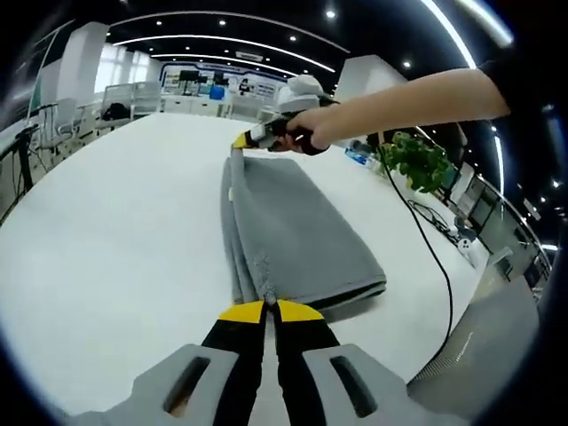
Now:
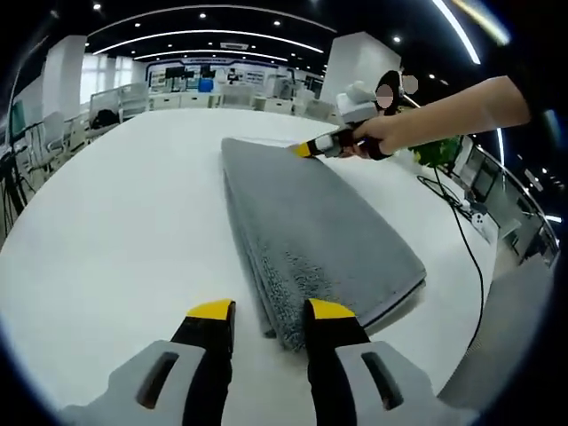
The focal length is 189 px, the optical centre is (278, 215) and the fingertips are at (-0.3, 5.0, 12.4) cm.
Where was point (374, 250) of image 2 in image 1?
[335, 253]
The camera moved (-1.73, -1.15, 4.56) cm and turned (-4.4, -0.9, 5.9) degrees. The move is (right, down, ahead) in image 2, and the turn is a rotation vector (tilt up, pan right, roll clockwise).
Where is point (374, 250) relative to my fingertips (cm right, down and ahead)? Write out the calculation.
Same point in image 1: (335, 253)
Lens distortion: too large to triangulate
Depth ≈ 15.3 cm
Right of the camera ≈ 8.8 cm
Down from the camera ≈ 3.2 cm
Offset = (right, down, depth) - fingertips = (8.8, 3.2, 15.3) - (-0.3, 5.0, 12.4) = (9.1, -1.8, 2.9) cm
Between the fingers? no
